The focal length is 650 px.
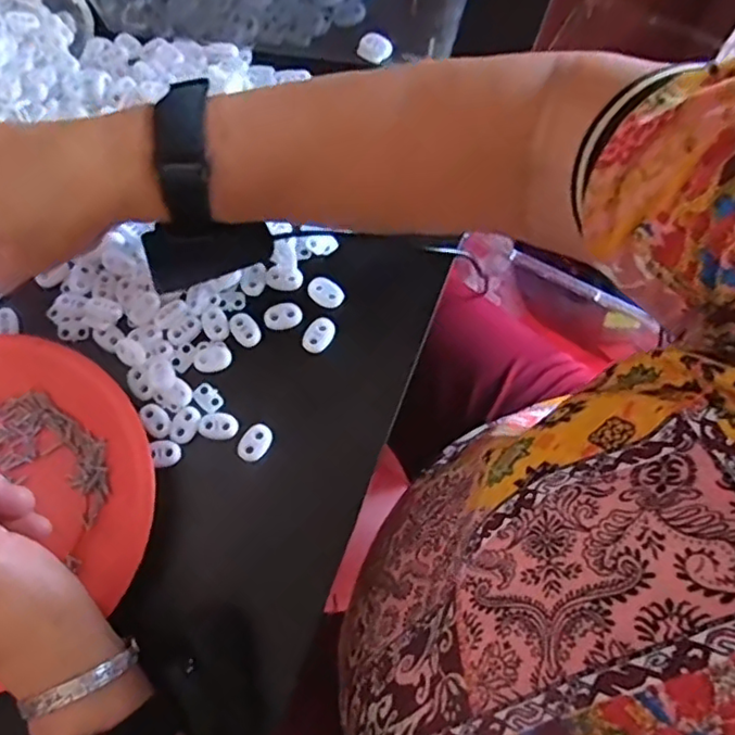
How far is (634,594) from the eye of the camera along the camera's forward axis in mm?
210

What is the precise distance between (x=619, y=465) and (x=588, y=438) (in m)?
0.018

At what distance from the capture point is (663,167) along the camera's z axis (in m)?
0.248

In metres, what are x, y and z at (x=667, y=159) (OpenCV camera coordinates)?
(0.105, -0.072, 0.248)

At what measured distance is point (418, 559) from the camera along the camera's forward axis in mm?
357

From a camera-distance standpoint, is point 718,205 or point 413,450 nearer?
point 718,205

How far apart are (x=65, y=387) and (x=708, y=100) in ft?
1.102

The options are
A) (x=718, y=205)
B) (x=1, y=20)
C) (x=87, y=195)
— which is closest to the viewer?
(x=718, y=205)

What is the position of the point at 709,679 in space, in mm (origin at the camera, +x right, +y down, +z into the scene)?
(95, 88, 184)

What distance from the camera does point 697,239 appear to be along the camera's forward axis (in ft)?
0.793

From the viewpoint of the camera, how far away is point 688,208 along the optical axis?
0.240 meters

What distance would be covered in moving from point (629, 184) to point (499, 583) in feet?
0.519

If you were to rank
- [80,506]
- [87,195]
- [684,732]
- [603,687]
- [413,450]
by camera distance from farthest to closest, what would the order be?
[413,450], [80,506], [87,195], [603,687], [684,732]

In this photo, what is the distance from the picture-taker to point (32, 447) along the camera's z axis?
369 millimetres

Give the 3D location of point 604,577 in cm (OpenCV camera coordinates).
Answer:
(7.8, 7.1, 22.0)

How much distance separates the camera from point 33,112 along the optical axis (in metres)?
0.438

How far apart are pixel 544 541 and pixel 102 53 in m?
0.442

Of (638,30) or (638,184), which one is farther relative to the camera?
(638,30)

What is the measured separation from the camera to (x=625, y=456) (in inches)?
9.45

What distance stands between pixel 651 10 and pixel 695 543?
647mm

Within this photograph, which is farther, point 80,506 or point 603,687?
point 80,506

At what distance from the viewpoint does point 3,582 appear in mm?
237

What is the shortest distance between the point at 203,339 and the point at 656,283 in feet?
0.815
